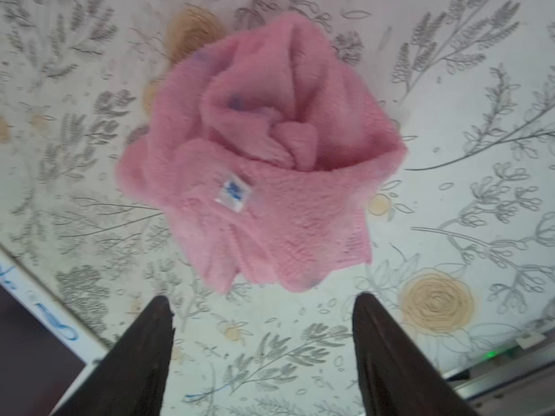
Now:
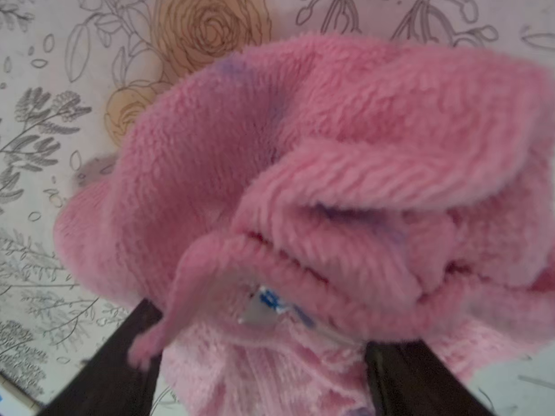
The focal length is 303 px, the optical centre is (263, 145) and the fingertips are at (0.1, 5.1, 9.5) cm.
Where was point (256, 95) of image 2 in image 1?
[213, 67]
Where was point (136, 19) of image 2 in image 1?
[157, 43]
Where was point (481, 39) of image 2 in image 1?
[323, 20]
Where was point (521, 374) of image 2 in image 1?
[412, 226]
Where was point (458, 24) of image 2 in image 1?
[311, 14]
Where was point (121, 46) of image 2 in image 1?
[150, 58]
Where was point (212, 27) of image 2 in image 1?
[194, 39]
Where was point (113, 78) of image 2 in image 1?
[146, 77]
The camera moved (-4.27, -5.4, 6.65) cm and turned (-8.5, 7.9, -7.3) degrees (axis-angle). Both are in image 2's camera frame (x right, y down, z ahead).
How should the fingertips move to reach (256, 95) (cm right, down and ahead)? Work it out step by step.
Match in image 1: (213, 67)
Lens distortion: small
Corrected for the turn = (213, 67) rotated by (8.5, -7.9, 7.3) degrees = (179, 4)
Parallax in y = 4 - 95 = -91 px
Pixels from centre = 4 - 145 = -141 px
Depth = (focal length * move down - pixels from centre * move ahead) / parallax = (303 * (-5.4) - (-141) * 6.65) / (-91) = (-1636.2 - (-937.65)) / (-91) = -698.55 / (-91) = 7.7 cm
Right of the camera = (x - centre x) * depth / focal length = (256 - 263) * 7.7 / 303 = -0.2 cm
Down from the camera = (y - centre y) * depth / focal length = (95 - 145) * 7.7 / 303 = -1.3 cm
From the fingertips = (right, down, depth) - fingertips = (-0.2, -1.3, 7.7) - (0.1, 5.1, 9.5) = (-0.3, -6.4, -1.8) cm
Between the fingers? no
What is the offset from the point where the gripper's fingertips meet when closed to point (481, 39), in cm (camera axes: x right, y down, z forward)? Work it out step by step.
Match in image 1: (323, 20)
Lens distortion: small
Corrected for the turn = (323, 20) rotated by (8.5, -7.9, 7.3) degrees = (302, -26)
Parallax in x = 302 - 481 = -179 px
Pixels from centre = 302 - 263 = 39 px
Depth = (focal length * move right - pixels from centre * move ahead) / parallax = (303 * (-4.27) - 39 * 6.65) / (-179) = (-1293.81 - 259.35) / (-179) = -1553.16 / (-179) = 8.7 cm
Right of the camera ≈ 6.3 cm
Down from the camera ≈ -2.8 cm
From the fingertips = (right, down, depth) - fingertips = (6.3, -2.8, 8.7) - (0.1, 5.1, 9.5) = (6.2, -7.9, -0.8) cm
Between the fingers? no
